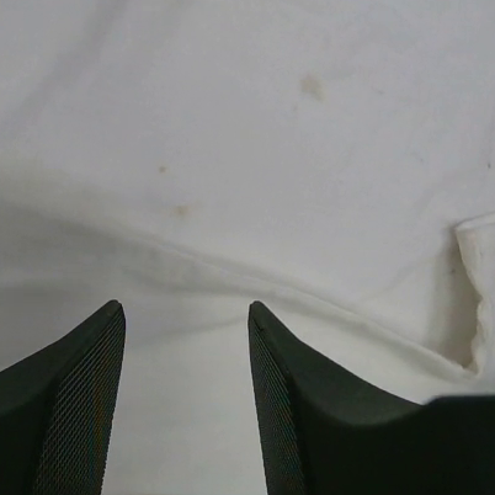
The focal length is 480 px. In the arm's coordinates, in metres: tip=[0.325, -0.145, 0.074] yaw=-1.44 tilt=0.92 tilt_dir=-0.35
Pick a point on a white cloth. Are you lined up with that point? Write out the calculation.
White cloth: at (185, 137)
Going straight down, the gripper lands at: (120, 290)
Gap right in the image ≈ 0.029 m
Gap up in the image ≈ 0.063 m
Image right, in the arm's axes = (cos(yaw), sin(yaw)) = (cos(-1.44), sin(-1.44)) = (0.130, -0.991)
Image up, in the arm's axes = (-sin(yaw), cos(yaw)) = (0.991, 0.130)
Move = gap right × image right + gap up × image up = 0.029 × (0.130, -0.991) + 0.063 × (0.991, 0.130) = (0.066, -0.021) m
Target = tip + move = (0.325, -0.145) + (0.066, -0.021) = (0.391, -0.166) m
Length of the move = √(0.066² + (-0.021)²) = 0.069 m
Lined up (within 0.02 m)? 0.069 ≥ 0.02, so no
